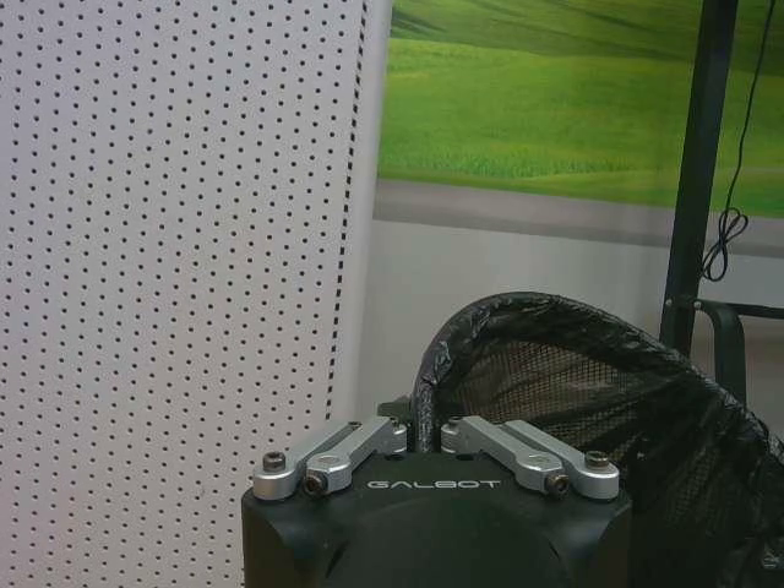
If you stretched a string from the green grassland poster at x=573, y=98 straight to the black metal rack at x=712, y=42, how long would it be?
24.6 cm.
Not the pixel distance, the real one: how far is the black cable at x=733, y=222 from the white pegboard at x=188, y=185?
104.0 cm.
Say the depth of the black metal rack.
86.4 cm.
